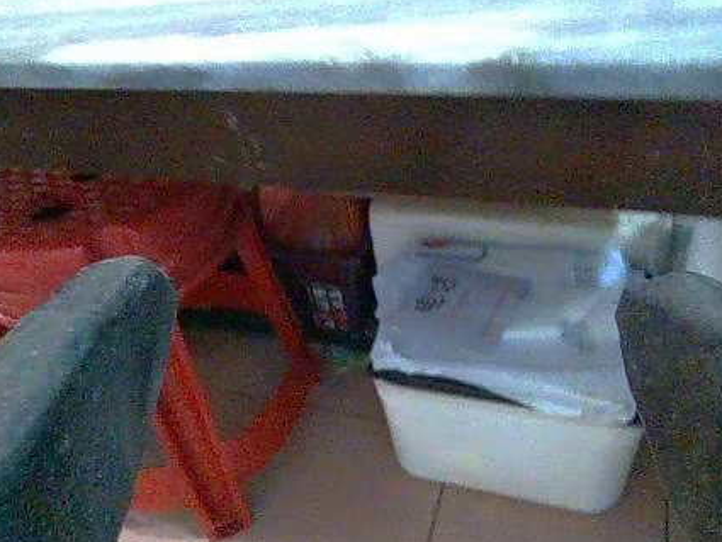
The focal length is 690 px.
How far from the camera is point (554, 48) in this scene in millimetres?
281

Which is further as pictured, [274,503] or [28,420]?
[274,503]

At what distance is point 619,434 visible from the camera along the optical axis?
0.744 m

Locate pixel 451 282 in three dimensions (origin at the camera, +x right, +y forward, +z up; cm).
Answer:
(11.0, 85.7, -1.4)

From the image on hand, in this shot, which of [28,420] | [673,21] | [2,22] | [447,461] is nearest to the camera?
[28,420]

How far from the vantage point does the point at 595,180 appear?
32.6 cm

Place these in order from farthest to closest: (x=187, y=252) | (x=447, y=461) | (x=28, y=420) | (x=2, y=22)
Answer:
(x=447, y=461) > (x=187, y=252) > (x=2, y=22) > (x=28, y=420)

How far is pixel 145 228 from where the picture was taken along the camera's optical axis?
702 mm

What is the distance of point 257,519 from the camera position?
0.942 meters

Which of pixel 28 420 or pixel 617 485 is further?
pixel 617 485

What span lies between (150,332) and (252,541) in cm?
90.8

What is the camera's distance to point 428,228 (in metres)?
0.933

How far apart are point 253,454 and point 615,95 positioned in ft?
2.429

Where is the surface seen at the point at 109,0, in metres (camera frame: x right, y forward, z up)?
(-0.155, 0.419, 0.166)

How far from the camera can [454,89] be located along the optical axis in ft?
0.951

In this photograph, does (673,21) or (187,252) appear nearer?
(673,21)

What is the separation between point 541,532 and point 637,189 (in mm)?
673

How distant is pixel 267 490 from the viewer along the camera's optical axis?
3.185 ft

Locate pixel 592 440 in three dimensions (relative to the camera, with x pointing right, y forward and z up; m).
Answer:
(0.252, 0.764, -0.185)

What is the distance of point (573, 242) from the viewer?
873 millimetres

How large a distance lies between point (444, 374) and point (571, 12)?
0.519 meters

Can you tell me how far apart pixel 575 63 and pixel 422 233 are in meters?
0.671

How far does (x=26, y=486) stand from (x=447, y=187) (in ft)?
1.033
